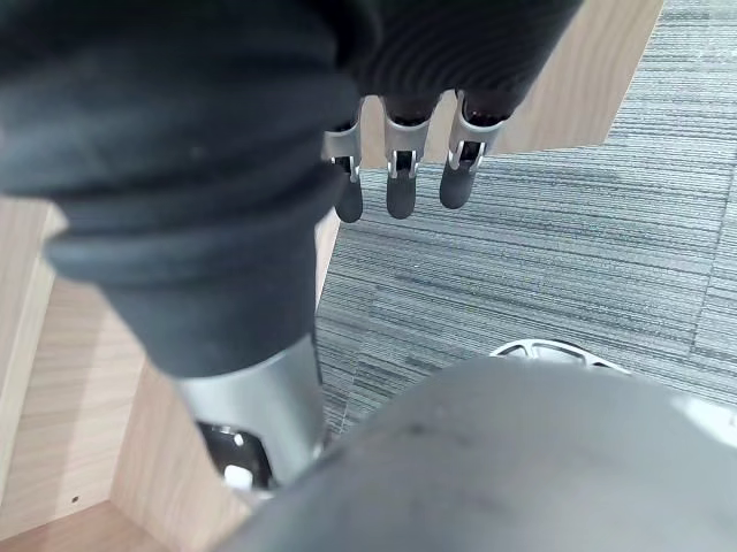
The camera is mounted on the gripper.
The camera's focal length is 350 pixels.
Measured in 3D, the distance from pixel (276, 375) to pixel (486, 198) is 0.608 metres.
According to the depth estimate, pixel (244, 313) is 0.057 metres from the camera.
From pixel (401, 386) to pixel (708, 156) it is 0.565 metres.
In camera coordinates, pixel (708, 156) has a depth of 0.480 metres.
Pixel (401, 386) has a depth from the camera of 0.620 metres.
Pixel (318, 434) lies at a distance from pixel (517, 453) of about 0.056 metres.
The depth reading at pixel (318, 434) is 0.074 metres.
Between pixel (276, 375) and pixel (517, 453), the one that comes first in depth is pixel (276, 375).
